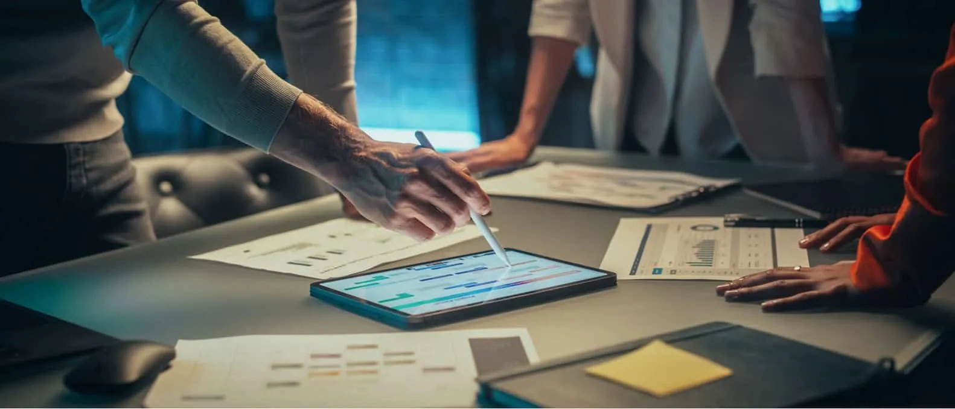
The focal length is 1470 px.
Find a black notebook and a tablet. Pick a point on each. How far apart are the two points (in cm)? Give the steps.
Black notebook: at (719, 345), depth ≈ 98.3 cm
Tablet: at (460, 289), depth ≈ 113.7 cm
Difference in the image plane ≈ 17.8 cm
Depth difference = 113.7 - 98.3 = 15.4 cm
Total distance = √(difference in the image plane² + depth difference²) = √(17.8² + 15.4²) = 23.5 cm
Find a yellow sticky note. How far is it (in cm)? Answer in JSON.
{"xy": [661, 370], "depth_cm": 93.7}
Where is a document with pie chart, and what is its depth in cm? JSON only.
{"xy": [698, 250], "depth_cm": 126.9}
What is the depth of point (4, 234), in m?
1.422
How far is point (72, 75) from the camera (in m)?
1.430
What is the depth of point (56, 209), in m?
1.450
